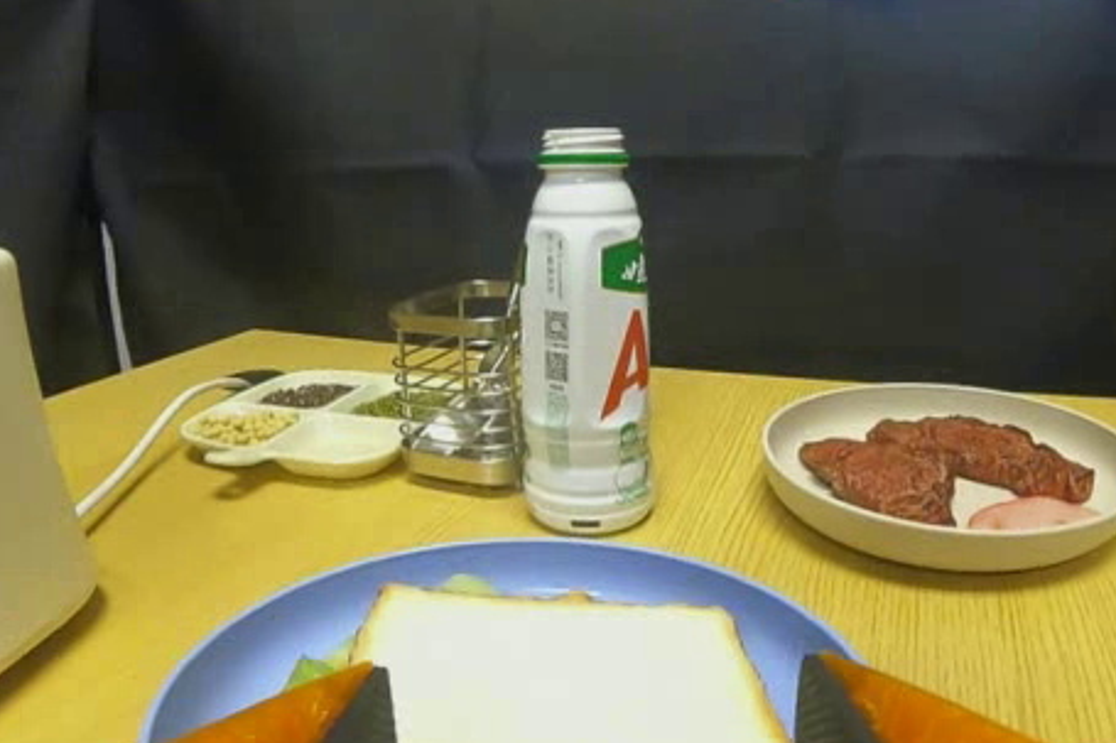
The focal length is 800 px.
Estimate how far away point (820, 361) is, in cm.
68.9
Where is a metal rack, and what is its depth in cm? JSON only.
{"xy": [457, 381], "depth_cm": 42.0}
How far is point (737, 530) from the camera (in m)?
0.369
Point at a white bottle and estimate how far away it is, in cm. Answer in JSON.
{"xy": [587, 339], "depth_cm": 33.9}
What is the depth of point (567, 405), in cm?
34.7
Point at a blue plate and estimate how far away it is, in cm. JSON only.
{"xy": [226, 682], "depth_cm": 21.0}
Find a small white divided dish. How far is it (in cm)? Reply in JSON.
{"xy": [290, 425], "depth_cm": 47.1}
